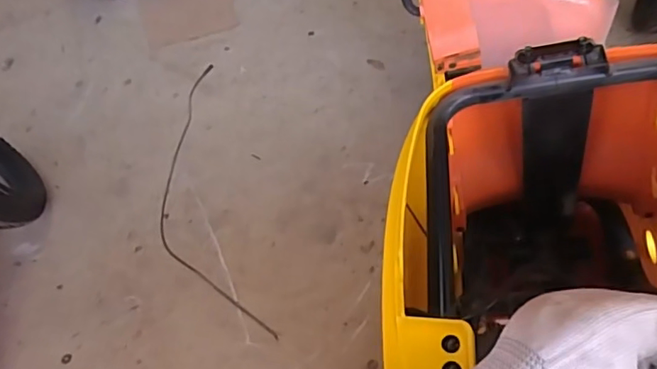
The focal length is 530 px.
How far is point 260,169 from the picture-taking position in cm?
115.8

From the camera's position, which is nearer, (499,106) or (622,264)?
(499,106)

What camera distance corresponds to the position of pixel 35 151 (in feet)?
3.975

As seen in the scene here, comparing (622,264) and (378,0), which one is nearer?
(622,264)

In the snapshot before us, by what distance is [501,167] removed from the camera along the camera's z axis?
0.602m

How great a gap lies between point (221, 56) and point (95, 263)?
0.637 m

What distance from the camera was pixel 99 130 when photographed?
1.248 m

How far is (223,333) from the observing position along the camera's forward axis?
3.064ft

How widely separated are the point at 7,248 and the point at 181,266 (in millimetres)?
341

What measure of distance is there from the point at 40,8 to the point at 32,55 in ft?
0.794

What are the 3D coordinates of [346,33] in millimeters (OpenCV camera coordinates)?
(49, -410, 1431)

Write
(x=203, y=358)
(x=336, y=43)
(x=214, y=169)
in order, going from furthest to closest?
(x=336, y=43)
(x=214, y=169)
(x=203, y=358)

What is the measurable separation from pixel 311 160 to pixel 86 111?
1.901ft

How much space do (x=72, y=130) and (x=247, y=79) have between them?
0.436 metres

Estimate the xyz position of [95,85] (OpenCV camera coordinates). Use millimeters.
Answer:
(-594, -252, 1342)

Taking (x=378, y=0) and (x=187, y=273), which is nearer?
(x=187, y=273)

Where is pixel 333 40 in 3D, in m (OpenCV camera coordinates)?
(0.012, -0.387, 1.411)

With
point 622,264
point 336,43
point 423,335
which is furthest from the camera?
point 336,43

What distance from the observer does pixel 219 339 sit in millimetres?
926

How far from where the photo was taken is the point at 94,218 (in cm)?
110.5

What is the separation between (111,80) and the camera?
1.337 metres

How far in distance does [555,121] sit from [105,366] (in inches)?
32.62

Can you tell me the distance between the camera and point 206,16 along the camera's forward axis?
4.957 ft
